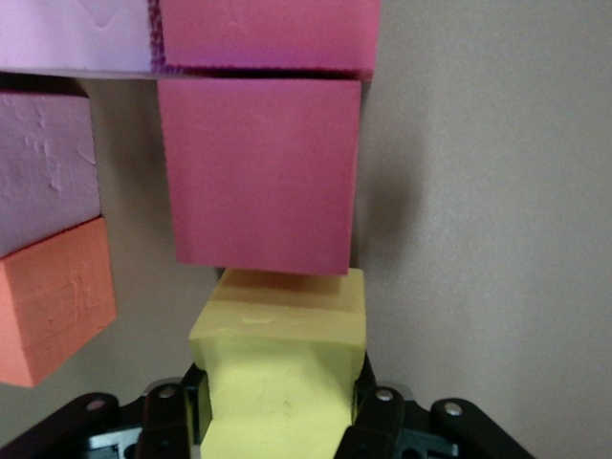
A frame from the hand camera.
The z-distance from the camera to the dark pink block at <259, 171> is 0.111 m.
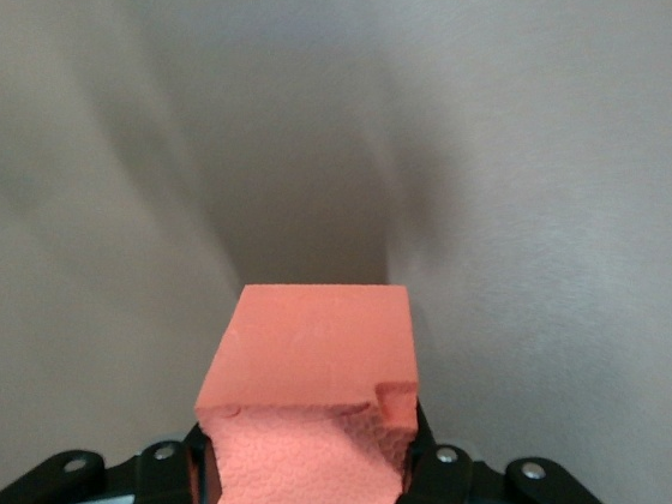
The z-distance from the camera to the small orange foam cube at <315, 360> is 0.130 m.
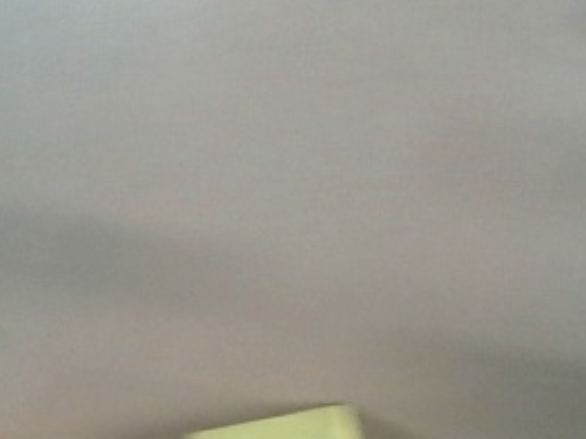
The z-distance from the camera to the spot at pixel <346, 266> is 0.327 m.
